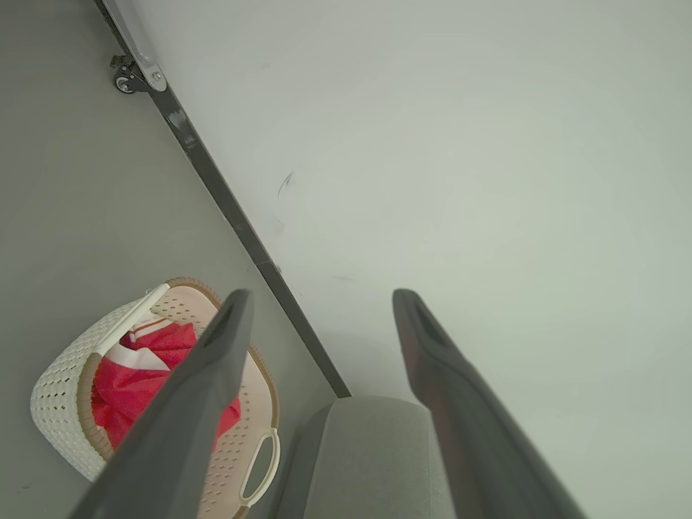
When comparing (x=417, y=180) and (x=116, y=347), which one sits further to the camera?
(x=417, y=180)

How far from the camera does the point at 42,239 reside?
42.9 centimetres

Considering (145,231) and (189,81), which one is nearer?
(145,231)

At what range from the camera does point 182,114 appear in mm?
686

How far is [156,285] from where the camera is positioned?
1.894 ft

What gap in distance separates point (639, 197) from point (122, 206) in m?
0.883

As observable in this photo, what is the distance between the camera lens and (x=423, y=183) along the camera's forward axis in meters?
0.691

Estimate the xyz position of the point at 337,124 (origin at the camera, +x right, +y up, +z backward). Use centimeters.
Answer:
(-1.6, 24.9, -65.5)

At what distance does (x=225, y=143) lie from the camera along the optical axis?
70.8 centimetres

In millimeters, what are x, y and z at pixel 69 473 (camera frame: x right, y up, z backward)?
(-321, -250, -393)

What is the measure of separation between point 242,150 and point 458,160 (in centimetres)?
42.0

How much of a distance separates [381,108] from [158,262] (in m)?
0.471

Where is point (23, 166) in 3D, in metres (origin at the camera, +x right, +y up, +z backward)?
(-0.415, 0.120, -0.425)

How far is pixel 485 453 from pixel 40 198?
0.575 meters

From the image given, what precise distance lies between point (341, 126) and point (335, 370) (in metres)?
0.678

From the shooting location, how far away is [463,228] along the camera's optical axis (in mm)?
727

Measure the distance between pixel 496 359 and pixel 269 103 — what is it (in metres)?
0.782

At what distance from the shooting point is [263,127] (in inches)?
26.69

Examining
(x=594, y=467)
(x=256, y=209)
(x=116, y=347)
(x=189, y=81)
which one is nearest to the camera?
(x=116, y=347)

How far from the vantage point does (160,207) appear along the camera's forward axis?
2.057 feet

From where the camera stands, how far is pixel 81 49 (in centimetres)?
54.5

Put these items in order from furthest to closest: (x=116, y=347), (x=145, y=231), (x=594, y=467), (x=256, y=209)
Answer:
(x=594, y=467) → (x=256, y=209) → (x=145, y=231) → (x=116, y=347)

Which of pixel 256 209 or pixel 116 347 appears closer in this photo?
pixel 116 347
